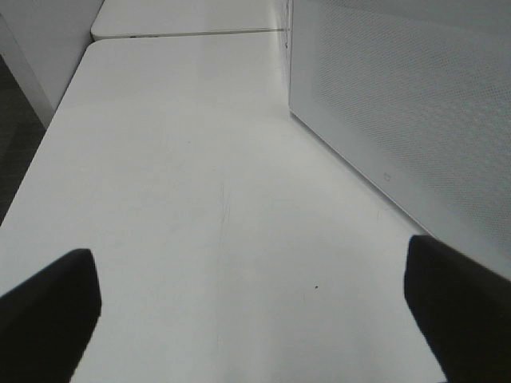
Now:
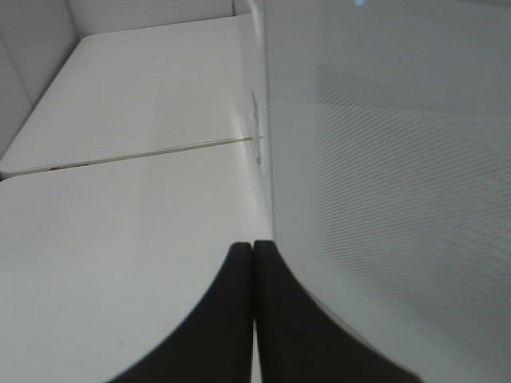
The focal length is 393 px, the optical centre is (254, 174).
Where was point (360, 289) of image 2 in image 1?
[334, 120]
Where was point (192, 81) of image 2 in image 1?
out of view
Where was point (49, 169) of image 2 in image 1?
[129, 37]
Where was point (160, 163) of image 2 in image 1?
[212, 41]
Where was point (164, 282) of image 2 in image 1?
[213, 117]
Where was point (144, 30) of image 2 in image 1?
out of view
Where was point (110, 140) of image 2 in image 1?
[173, 19]
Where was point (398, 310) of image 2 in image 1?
[352, 130]
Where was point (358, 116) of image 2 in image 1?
[342, 5]
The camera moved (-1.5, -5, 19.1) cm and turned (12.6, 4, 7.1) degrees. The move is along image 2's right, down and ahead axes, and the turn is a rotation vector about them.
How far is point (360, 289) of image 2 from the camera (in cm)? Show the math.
Match in image 1: (334, 120)
Lens distortion: small
Corrected for the turn = (334, 120) rotated by (-12.6, -4, -7.1) degrees = (303, 199)
Disparity in y = 199 - 289 = -90 px
Pixels from centre = 199 - 174 = 25 px
Depth = (focal length × move down - pixels from centre × move ahead) / disparity = (393 × (-5) - 25 × 19.1) / (-90) = (-1965 - 477.5) / (-90) = -2442.5 / (-90) = 27.1 cm
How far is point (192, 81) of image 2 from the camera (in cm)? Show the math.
Match in image 1: out of view, so can't triangulate
Depth ≈ 76.0 cm
